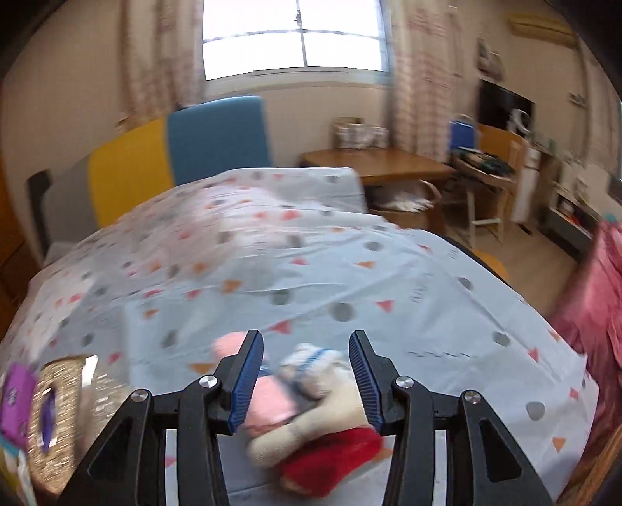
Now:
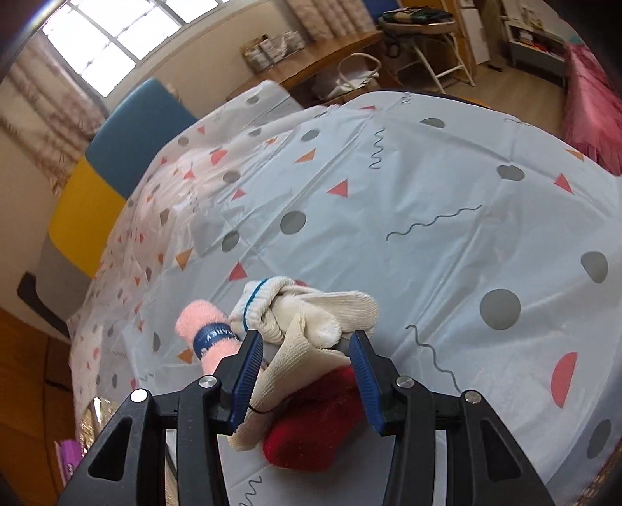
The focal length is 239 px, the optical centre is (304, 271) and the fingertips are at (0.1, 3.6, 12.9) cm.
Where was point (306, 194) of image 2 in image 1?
[359, 295]
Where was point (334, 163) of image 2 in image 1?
[387, 282]
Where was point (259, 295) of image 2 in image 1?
[323, 359]
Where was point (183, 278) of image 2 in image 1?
[221, 301]
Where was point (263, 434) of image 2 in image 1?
[286, 458]
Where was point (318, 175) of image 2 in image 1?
[372, 285]
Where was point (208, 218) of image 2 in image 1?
[266, 266]
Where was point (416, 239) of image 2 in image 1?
[427, 362]
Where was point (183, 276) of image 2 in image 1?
[222, 299]
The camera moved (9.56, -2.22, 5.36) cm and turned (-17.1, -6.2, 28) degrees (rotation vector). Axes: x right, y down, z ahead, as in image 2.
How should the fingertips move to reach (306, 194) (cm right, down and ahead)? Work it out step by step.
Same point in image 1: (359, 295)
Lens distortion: small
With the camera's turn undone = (359, 295) rotated by (17.1, 6.2, -28) degrees = (376, 188)
Shift in x = 376 − 306 = 70 px
Pixels from centre = 376 − 304 = 72 px
Depth = (focal length × move right − pixels from centre × move ahead) ÷ shift = (239 × 9.56 − 72 × 5.36) ÷ 70 = (2284.84 − 385.92) ÷ 70 = 1898.92 ÷ 70 = 27.1 cm
Right of the camera ≈ 0.3 cm
Down from the camera ≈ -9.1 cm
From the fingertips = (right, down, depth) − fingertips = (0.3, -9.1, 27.1) − (0.1, 3.6, 12.9) = (0.2, -12.7, 14.2) cm
Between the fingers? no
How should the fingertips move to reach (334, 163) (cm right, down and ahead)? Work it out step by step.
Same point in image 1: (387, 282)
Lens distortion: small
With the camera's turn undone = (387, 282) rotated by (17.1, 6.2, -28) degrees = (399, 159)
Shift in x = 399 − 334 = 65 px
Pixels from centre = 399 − 304 = 95 px
Depth = (focal length × move right − pixels from centre × move ahead) ÷ shift = (239 × 9.56 − 95 × 5.36) ÷ 65 = (2284.84 − 509.2) ÷ 65 = 1775.64 ÷ 65 = 27.3 cm
Right of the camera ≈ 3.7 cm
Down from the camera ≈ -13.4 cm
From the fingertips = (right, down, depth) − fingertips = (3.7, -13.4, 27.3) − (0.1, 3.6, 12.9) = (3.6, -17.0, 14.4) cm
Between the fingers? no
